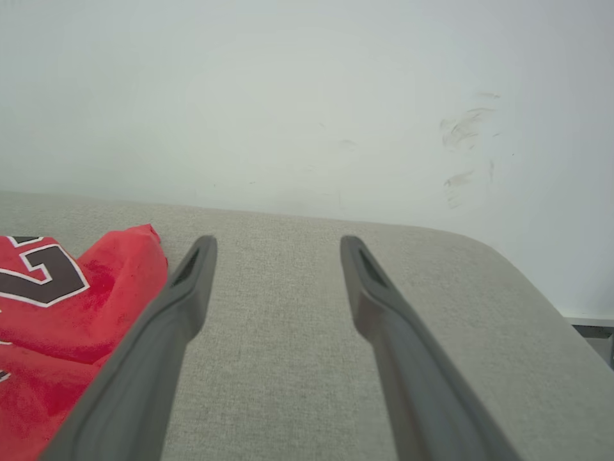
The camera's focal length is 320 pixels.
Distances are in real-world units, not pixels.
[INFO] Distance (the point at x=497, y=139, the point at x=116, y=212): 23.7 inches
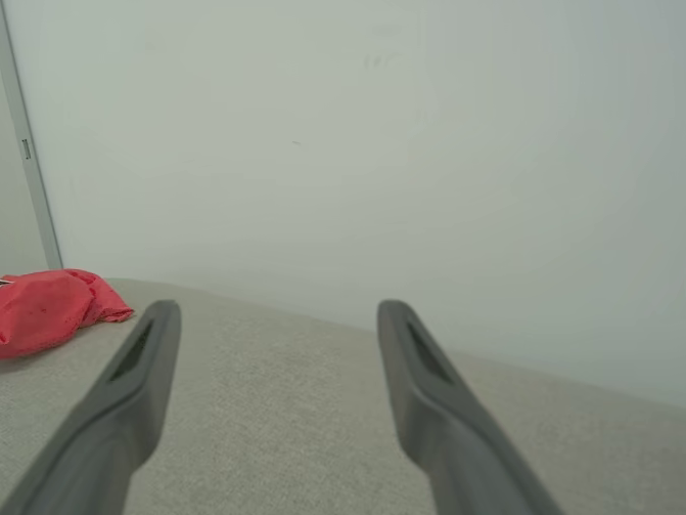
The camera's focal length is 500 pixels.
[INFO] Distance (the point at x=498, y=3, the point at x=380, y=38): 4.8 inches
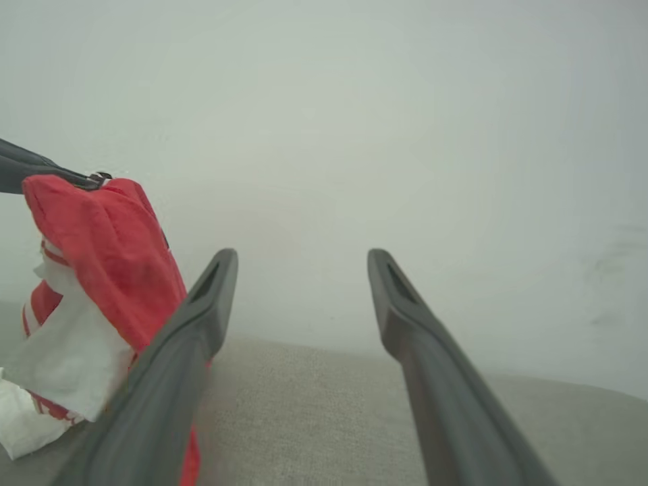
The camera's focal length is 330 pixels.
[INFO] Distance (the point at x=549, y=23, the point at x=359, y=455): 21.9 inches
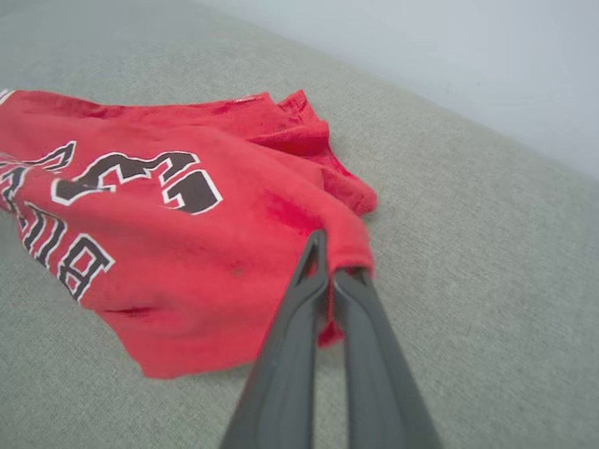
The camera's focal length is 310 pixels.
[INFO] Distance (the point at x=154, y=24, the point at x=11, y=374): 17.5 inches
